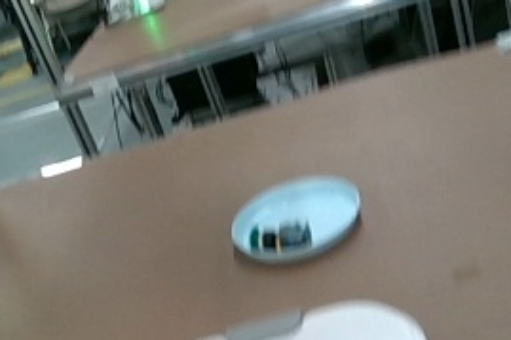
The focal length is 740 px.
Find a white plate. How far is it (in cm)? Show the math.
Location: (323, 204)
Edges: (234, 241), (359, 199)
Size in pixels = sqrt((359 - 234)**2 + (241 - 199)**2) = 132 px
Real size ~ 18.1 cm
Depth = focal length * real size / size in pixels = 740 * 18.1 / 132 = 101.5 cm
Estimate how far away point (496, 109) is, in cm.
115.3
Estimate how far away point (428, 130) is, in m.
1.16
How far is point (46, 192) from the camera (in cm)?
143.4
